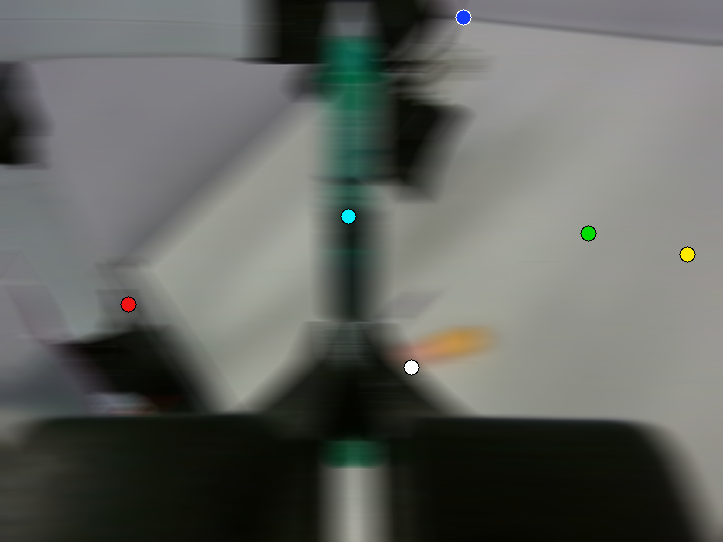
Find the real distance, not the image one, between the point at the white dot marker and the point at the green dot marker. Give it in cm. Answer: It's about 22.7 cm.
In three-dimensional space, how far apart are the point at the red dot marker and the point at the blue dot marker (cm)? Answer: 75.3 cm
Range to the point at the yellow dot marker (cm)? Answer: 40.0 cm or so.
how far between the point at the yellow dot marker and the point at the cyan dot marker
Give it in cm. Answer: Straight line: 43.7 cm.
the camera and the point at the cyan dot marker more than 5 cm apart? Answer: yes
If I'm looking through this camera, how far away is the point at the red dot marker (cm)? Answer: Somewhere near 68.8 cm.
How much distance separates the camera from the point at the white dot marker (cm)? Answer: The depth is 44.4 cm.
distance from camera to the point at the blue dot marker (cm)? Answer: Maybe 78.2 cm.
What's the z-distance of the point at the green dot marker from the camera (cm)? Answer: Approximately 45.0 cm.
